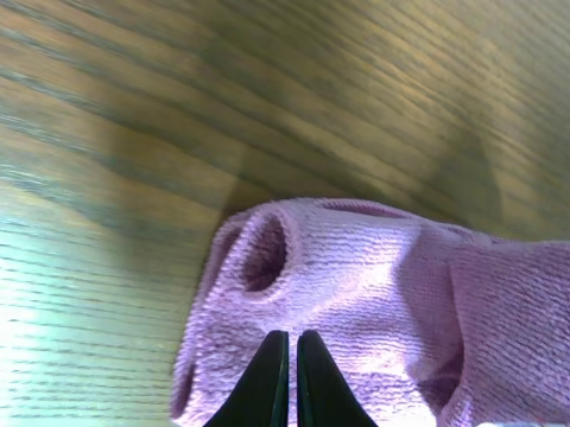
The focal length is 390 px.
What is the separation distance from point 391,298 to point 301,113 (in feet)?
0.277

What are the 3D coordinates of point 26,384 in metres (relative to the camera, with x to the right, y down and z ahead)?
(-0.091, 0.060, 0.135)

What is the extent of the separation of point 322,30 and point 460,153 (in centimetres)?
9.9

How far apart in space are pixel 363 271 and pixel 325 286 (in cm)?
1.7

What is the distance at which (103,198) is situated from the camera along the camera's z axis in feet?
0.444

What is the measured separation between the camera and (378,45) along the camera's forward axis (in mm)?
171

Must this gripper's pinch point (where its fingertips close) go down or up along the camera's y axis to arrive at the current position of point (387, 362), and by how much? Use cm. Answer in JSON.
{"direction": "down", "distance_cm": 2.9}

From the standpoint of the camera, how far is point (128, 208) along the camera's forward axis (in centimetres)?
13.9

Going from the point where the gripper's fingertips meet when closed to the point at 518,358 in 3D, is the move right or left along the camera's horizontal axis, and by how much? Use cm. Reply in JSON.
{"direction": "right", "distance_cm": 7.7}

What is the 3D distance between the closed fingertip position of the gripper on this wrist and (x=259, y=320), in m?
0.047

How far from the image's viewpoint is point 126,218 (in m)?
0.140

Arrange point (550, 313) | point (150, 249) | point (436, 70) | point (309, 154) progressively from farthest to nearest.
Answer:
point (436, 70) > point (309, 154) > point (150, 249) > point (550, 313)

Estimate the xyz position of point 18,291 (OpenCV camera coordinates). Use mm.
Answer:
(-89, 26, 129)

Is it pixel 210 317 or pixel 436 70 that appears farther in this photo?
pixel 436 70

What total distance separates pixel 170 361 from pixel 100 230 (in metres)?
0.060

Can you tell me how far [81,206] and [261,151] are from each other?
6.9 centimetres

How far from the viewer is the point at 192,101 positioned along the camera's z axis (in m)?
0.142

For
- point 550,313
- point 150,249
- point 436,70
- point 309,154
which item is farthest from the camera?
point 436,70

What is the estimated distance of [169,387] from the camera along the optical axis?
158 mm

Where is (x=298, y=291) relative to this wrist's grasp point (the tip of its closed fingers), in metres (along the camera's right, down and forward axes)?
(0.004, -0.007, 0.037)

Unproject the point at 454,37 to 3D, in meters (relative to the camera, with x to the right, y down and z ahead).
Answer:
(0.084, -0.087, 0.188)

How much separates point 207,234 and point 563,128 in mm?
230

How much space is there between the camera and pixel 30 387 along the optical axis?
0.136 metres

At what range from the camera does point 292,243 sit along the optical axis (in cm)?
12.8

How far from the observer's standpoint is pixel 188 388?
15.1 centimetres

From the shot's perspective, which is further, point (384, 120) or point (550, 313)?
point (384, 120)

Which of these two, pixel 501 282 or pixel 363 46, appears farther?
pixel 363 46
